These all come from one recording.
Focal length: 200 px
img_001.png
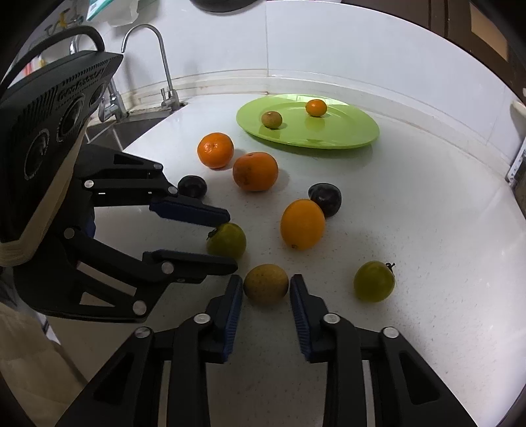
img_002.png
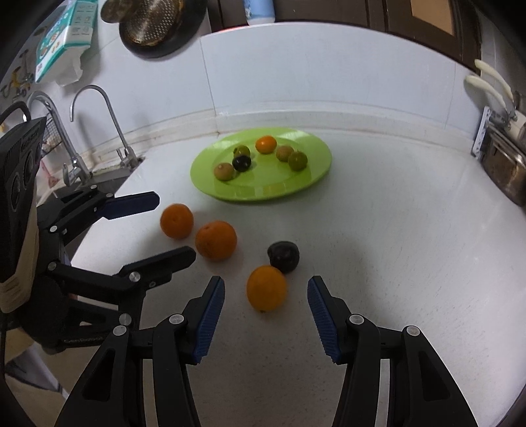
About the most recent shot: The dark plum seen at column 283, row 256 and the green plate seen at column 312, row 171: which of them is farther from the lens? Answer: The farther one is the green plate.
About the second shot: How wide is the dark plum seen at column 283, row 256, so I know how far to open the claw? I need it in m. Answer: roughly 0.03 metres
